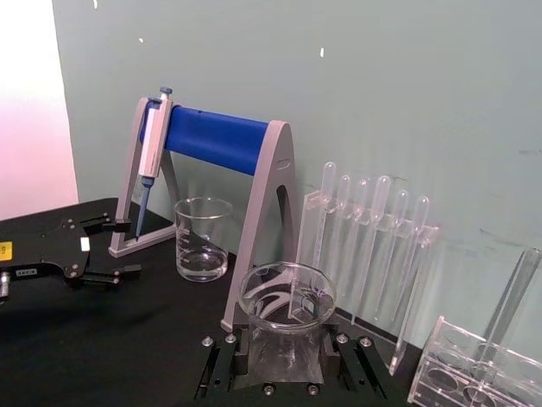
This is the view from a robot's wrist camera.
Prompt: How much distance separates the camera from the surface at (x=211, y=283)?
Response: 0.543 m.

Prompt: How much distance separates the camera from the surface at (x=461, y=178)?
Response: 0.374 m.

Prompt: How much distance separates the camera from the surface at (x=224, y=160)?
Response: 0.455 m.

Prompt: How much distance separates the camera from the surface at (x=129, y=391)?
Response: 0.353 m.

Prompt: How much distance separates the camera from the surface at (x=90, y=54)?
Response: 0.804 m.

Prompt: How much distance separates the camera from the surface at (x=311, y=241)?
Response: 0.463 m.

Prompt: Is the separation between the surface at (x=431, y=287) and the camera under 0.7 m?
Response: Yes.

